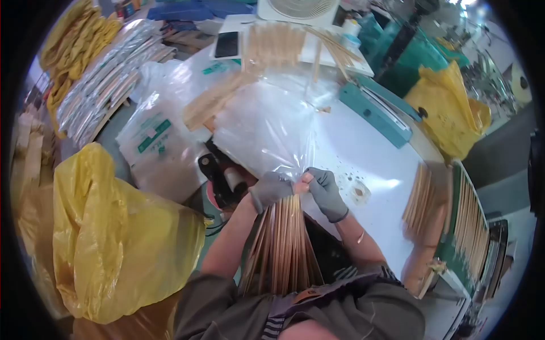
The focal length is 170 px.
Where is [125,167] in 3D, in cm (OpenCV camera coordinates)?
(-92.1, -2.8, 77.0)

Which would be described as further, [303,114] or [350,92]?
[350,92]

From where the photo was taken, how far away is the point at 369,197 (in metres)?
0.46

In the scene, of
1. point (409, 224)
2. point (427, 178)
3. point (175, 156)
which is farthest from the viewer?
point (175, 156)

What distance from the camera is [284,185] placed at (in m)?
0.31

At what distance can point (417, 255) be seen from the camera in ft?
1.24

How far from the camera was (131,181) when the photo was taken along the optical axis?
0.76 meters

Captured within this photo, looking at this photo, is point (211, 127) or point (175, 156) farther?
point (175, 156)

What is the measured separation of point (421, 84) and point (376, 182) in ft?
1.43

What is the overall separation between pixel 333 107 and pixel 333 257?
0.48 m

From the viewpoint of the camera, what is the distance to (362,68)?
1.594 ft

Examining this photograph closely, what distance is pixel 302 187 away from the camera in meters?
0.32

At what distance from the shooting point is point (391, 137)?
524 mm

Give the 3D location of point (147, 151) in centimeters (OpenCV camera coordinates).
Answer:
(-70.3, -11.3, 75.8)

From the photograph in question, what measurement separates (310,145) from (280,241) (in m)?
0.24

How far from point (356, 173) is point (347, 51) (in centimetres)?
45.7

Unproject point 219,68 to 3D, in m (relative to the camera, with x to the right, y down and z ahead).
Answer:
(-0.250, -0.460, 0.639)

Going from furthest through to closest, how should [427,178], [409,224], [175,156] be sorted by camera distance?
[175,156], [427,178], [409,224]

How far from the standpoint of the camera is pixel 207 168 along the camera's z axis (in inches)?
25.17

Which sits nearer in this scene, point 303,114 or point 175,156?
point 303,114

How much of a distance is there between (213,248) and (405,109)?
0.66 meters

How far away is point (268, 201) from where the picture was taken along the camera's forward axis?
313mm

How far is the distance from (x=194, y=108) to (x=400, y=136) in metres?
0.67
